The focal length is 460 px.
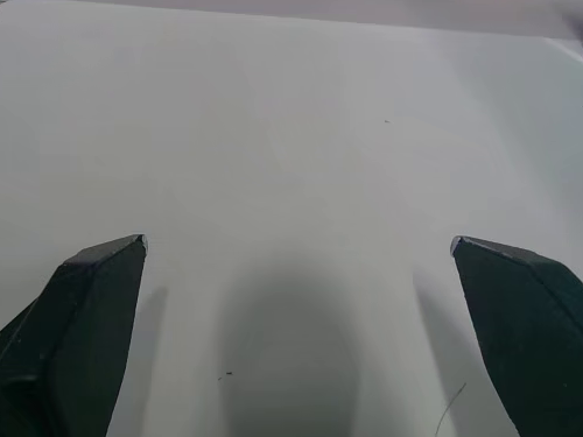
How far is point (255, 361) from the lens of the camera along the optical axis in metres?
0.11

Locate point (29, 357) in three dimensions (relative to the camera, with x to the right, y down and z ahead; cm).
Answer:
(-3.5, 1.9, 5.9)

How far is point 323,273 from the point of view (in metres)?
0.13

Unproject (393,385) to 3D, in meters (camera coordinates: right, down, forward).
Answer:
(0.024, 0.039, 0.108)

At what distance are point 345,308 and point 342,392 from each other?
0.02 meters

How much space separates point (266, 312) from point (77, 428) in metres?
0.06

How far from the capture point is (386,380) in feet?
0.36

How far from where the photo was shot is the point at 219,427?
0.321 feet

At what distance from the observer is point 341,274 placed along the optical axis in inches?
5.22

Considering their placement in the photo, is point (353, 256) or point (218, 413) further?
point (353, 256)

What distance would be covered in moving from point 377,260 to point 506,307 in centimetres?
5.2

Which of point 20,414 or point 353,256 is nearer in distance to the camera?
point 20,414

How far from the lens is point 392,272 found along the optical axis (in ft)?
0.44

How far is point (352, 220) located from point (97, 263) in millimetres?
87

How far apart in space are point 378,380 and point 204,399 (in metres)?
0.04

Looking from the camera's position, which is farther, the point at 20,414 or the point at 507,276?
the point at 507,276

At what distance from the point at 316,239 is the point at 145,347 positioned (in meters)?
0.06

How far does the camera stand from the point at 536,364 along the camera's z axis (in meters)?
0.07

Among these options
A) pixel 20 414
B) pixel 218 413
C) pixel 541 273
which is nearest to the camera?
pixel 20 414

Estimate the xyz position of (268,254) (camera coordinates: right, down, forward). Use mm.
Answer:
(-7, 11, 134)

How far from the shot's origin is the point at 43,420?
59 mm

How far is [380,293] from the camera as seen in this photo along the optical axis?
0.13 meters

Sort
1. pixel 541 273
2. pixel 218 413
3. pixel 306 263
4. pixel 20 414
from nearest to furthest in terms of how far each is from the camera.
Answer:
1. pixel 20 414
2. pixel 541 273
3. pixel 218 413
4. pixel 306 263
